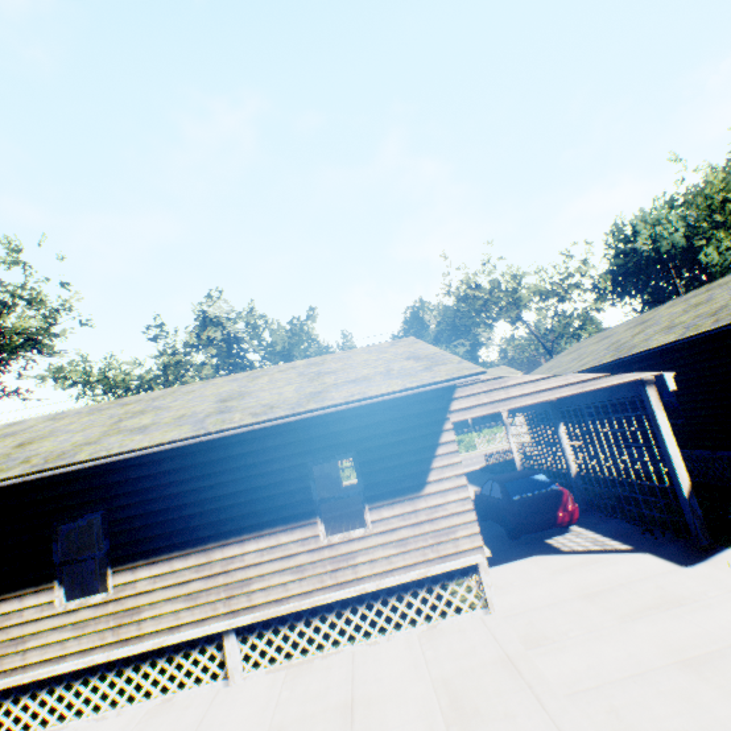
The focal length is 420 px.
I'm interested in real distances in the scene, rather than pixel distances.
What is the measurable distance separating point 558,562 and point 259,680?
22.5 ft

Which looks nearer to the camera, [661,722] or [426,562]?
[661,722]

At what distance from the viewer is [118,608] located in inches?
325

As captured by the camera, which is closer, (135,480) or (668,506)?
(135,480)

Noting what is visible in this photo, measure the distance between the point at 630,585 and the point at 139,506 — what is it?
960 cm

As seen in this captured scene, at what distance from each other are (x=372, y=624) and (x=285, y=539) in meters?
2.76

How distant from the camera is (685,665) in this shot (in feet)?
18.5

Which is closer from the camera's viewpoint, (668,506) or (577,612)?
(577,612)

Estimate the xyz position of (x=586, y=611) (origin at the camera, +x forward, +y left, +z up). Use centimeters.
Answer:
(758, -391, -435)

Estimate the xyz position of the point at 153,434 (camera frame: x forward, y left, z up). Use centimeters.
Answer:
(819, 401, -132)

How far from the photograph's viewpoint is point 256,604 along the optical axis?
27.2 ft

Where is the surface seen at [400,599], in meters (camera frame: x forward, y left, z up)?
(10.15, -0.83, -5.49)

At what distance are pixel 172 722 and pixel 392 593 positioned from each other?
13.6 feet

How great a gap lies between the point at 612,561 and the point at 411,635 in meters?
4.76

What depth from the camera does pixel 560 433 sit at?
13.9 m

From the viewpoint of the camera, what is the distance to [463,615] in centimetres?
839

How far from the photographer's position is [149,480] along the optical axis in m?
8.66

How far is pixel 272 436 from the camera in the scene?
886cm

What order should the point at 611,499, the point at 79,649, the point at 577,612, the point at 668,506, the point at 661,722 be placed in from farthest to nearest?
1. the point at 611,499
2. the point at 668,506
3. the point at 79,649
4. the point at 577,612
5. the point at 661,722

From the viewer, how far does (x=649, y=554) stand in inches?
364

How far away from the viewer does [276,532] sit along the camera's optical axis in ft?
28.0

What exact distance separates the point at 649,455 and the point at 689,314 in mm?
5527

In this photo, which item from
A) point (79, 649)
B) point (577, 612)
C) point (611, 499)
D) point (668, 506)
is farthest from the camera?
point (611, 499)
